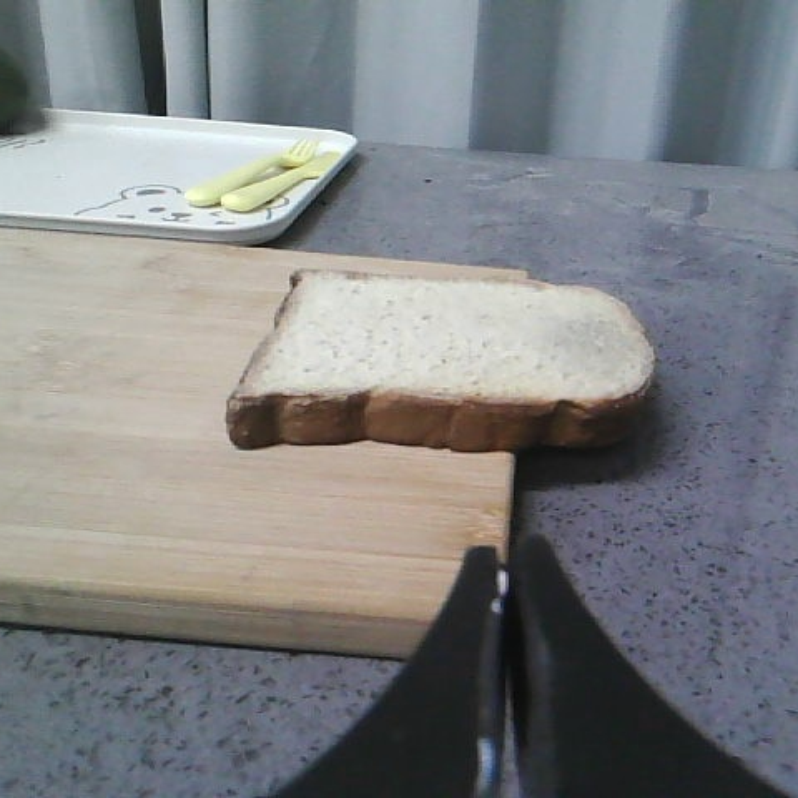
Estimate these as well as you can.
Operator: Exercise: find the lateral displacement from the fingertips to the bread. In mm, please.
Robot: Looks like 18 millimeters to the left.
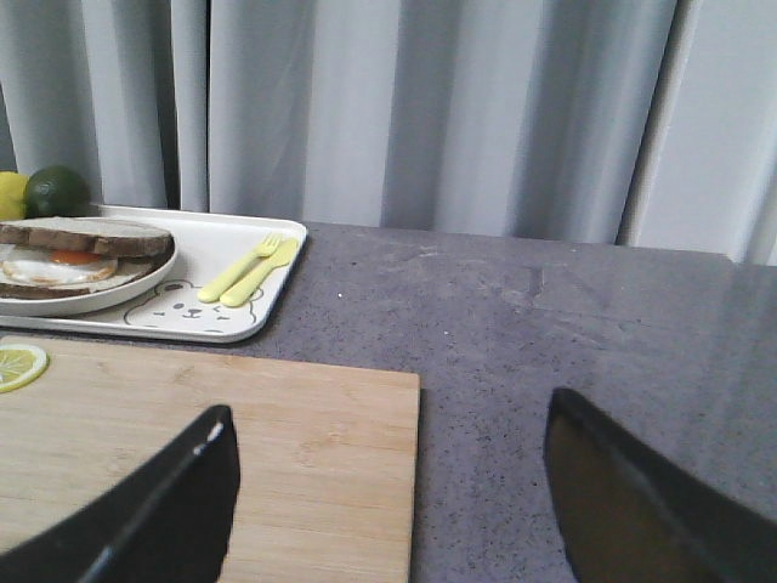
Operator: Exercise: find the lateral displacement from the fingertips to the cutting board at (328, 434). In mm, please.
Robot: Looks like 42 millimeters to the left.
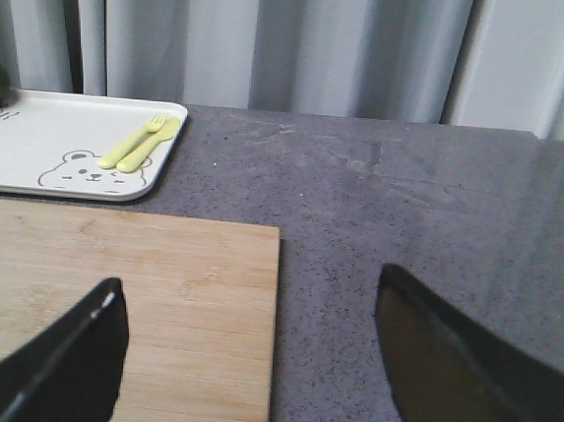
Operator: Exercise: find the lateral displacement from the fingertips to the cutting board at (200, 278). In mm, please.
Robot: Looks like 41 millimeters to the left.
